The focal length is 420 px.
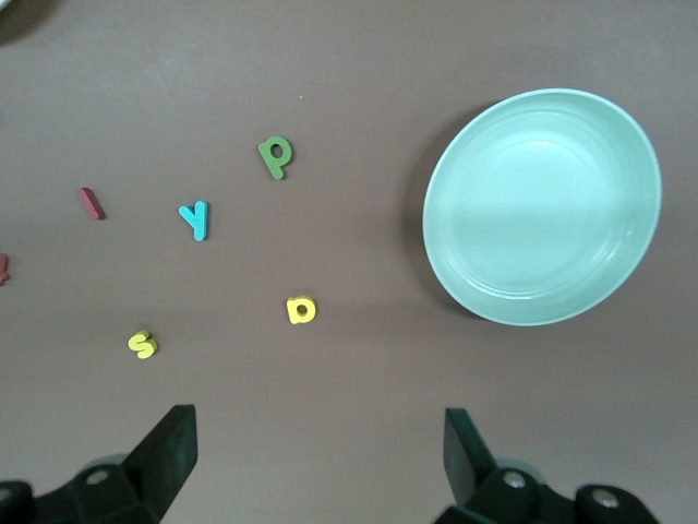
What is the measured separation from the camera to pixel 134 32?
32.6 cm

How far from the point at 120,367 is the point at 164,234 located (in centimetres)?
14.7

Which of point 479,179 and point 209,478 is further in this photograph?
point 209,478

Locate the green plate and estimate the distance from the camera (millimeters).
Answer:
(542, 206), 367 millimeters

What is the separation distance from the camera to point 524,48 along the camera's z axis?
0.34 m

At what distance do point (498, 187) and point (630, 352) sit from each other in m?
0.22

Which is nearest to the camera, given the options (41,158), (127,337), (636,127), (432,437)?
(636,127)

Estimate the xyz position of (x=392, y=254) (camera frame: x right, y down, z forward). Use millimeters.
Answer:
(37, -8, 383)

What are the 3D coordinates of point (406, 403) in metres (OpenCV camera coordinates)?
(0.056, 0.142, 0.429)

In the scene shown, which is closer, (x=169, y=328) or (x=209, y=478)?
(x=169, y=328)

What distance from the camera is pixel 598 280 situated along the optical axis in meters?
0.38

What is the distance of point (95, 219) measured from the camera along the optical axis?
1.210 feet

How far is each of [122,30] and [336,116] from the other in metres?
0.18

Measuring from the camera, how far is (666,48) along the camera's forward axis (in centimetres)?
33.7

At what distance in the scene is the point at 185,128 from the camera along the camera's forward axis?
0.35 metres

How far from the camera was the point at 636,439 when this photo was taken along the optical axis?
1.464ft

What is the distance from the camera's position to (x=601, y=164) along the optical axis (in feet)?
1.16

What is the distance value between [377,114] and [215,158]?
141 mm
